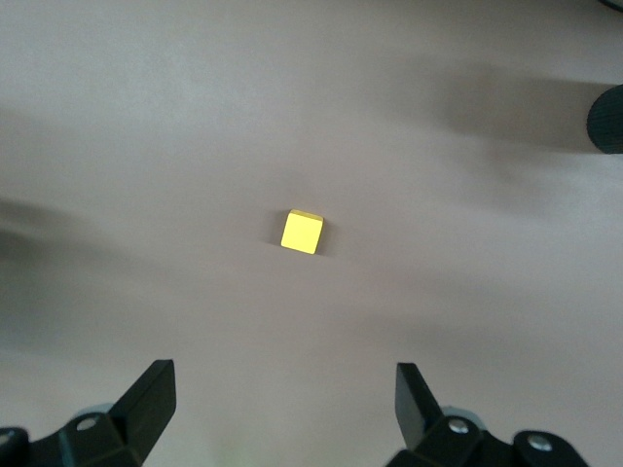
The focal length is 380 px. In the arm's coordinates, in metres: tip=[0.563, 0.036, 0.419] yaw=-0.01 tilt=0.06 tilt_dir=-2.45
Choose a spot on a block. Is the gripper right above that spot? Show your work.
Block: at (303, 233)
Going straight down, the gripper lands at: (315, 236)
Offset right in the picture ≈ -0.017 m
Offset up in the picture ≈ 0.006 m
Picture right, in the arm's axes = (cos(yaw), sin(yaw)) = (cos(-0.01), sin(-0.01)) = (1.000, -0.010)
Picture up, in the arm's axes = (-sin(yaw), cos(yaw)) = (0.010, 1.000)
Move = offset right × picture right + offset up × picture up = -0.017 × (1.000, -0.010) + 0.006 × (0.010, 1.000) = (-0.017, 0.006) m
Target = tip + move = (0.563, 0.036) + (-0.017, 0.006) = (0.546, 0.042) m
Distance to move = √((-0.017)² + 0.006²) = 0.018 m
Lined up (within 0.02 m)? 0.018 < 0.02, so yes
